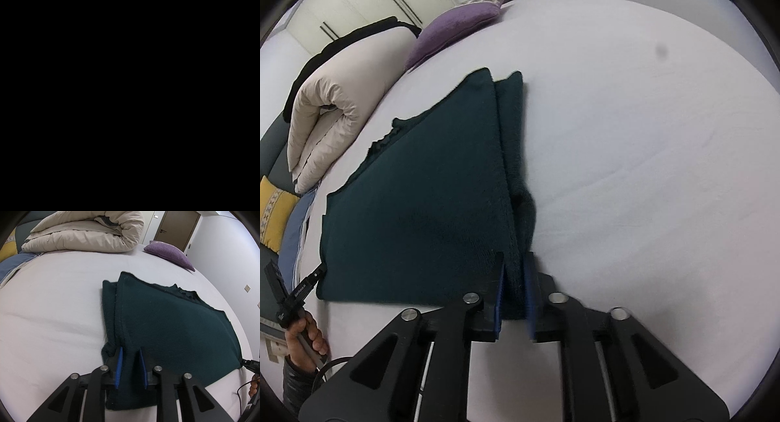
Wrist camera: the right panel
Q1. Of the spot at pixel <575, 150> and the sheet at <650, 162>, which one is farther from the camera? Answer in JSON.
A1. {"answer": "spot at pixel <575, 150>"}

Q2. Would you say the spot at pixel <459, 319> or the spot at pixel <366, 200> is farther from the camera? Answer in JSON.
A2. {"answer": "spot at pixel <366, 200>"}

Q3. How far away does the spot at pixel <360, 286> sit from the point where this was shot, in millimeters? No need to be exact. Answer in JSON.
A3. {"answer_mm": 182}

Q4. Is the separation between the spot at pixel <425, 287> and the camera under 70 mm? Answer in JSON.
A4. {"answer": false}

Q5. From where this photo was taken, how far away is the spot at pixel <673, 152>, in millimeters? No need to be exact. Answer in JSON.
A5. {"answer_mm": 117}

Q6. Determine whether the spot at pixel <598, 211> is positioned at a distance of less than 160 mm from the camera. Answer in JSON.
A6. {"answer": true}

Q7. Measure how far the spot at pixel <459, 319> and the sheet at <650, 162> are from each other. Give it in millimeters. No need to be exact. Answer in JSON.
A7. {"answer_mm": 155}

